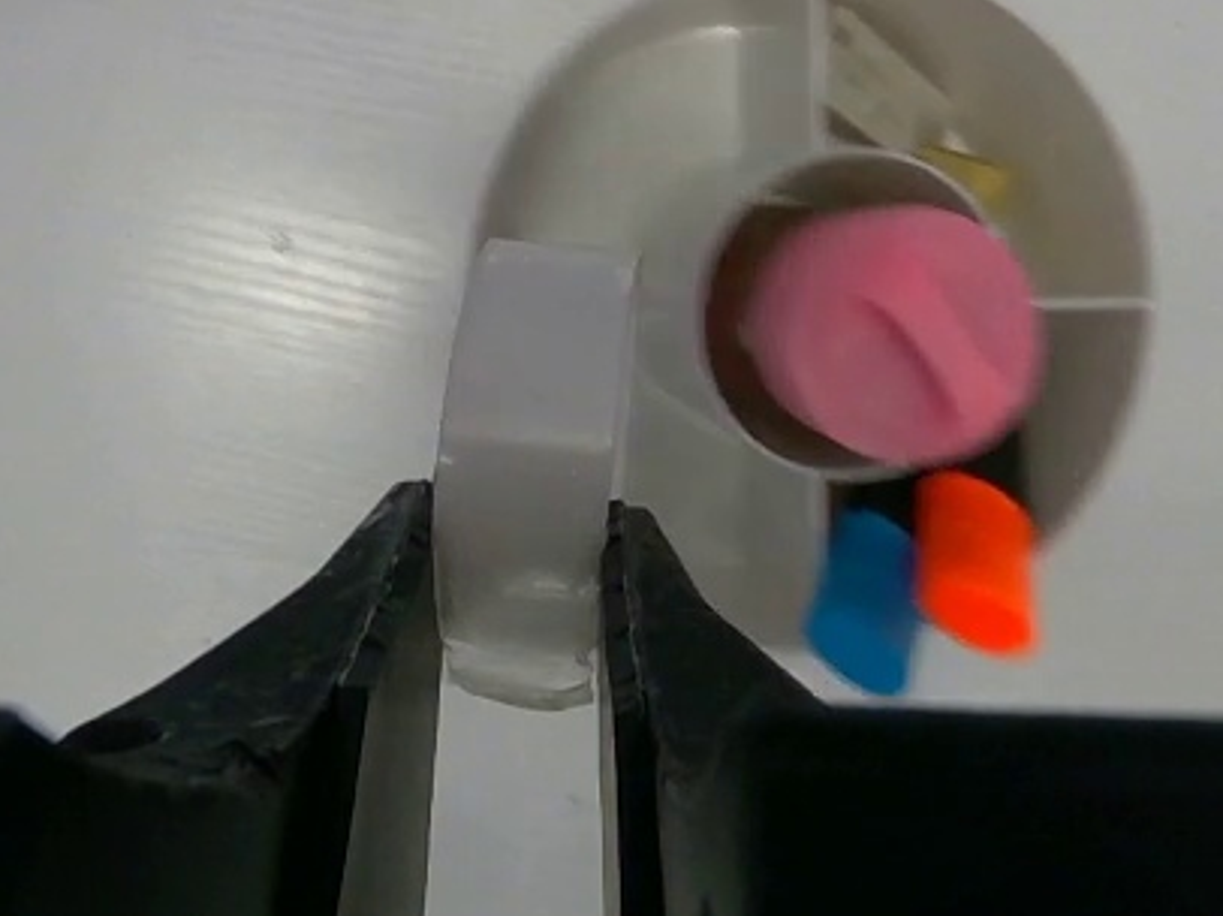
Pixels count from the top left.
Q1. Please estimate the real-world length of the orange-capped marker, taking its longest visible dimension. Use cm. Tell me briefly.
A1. The true length of the orange-capped marker, not its pixel size, is 3.6 centimeters.

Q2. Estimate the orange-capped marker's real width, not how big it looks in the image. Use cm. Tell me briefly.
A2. The width across the orange-capped marker works out to 2.4 centimeters.

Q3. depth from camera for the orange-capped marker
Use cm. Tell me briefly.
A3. From where the picture was taken, the orange-capped marker is about 24.4 centimeters away.

